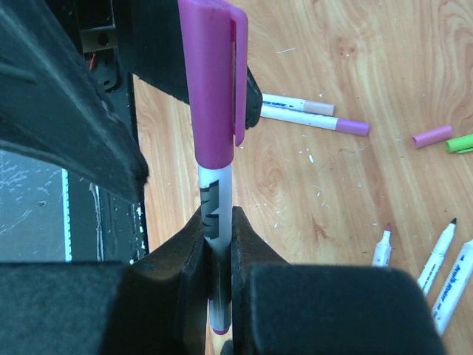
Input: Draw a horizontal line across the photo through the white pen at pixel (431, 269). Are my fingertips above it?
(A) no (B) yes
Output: B
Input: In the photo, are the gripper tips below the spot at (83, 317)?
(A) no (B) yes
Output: A
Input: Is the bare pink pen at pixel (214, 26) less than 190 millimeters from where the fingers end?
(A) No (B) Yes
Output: B
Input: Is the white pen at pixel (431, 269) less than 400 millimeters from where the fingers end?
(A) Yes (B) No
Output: A
